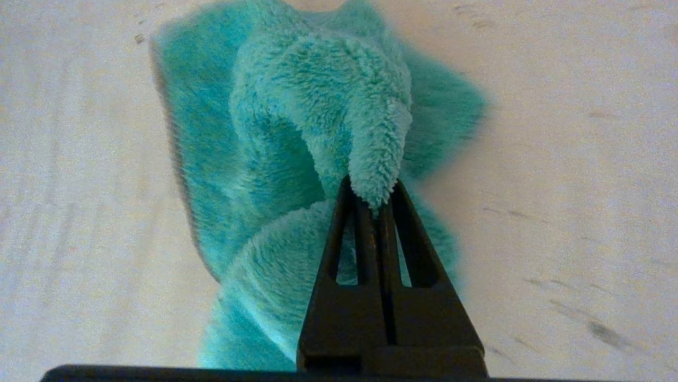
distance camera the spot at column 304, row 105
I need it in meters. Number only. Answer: 0.132
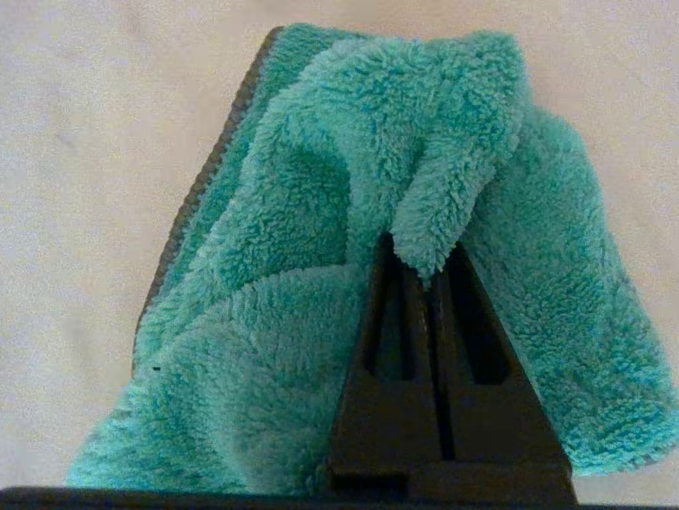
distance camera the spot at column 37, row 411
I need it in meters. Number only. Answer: 0.185
